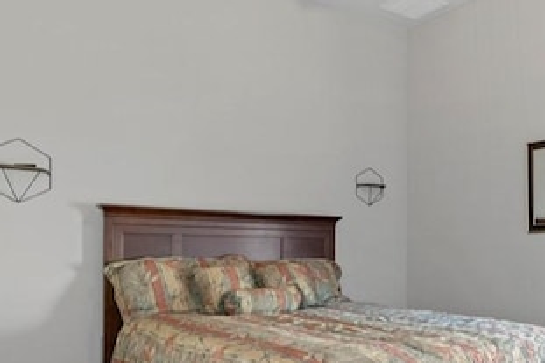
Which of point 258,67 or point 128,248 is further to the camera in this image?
point 258,67

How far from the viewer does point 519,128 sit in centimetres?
395

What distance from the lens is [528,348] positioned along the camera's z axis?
223cm

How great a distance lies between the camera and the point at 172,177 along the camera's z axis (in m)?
3.96

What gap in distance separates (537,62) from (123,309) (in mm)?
3116

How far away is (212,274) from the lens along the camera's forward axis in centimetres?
345

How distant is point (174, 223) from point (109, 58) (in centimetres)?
107

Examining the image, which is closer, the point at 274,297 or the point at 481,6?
the point at 274,297

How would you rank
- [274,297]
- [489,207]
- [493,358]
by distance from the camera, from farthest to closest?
[489,207] → [274,297] → [493,358]

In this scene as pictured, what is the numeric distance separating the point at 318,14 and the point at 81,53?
1816 mm

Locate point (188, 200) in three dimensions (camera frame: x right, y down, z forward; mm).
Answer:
(-539, 142, 3984)

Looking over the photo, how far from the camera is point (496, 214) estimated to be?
4.06 m

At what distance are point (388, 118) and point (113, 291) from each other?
2.67m

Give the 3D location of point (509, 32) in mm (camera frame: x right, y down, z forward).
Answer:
(1713, -1074, 4121)

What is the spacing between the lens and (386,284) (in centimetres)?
474

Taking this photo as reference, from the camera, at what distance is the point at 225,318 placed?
2980 millimetres

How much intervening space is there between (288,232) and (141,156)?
1.13 metres

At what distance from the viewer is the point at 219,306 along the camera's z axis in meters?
3.31

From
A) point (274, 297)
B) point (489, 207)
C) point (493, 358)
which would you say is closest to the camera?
point (493, 358)

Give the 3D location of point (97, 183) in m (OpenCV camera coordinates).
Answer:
(-1.03, 0.03, 3.71)

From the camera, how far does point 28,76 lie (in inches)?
142

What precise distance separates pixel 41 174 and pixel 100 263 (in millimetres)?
598

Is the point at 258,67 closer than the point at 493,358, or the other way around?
the point at 493,358
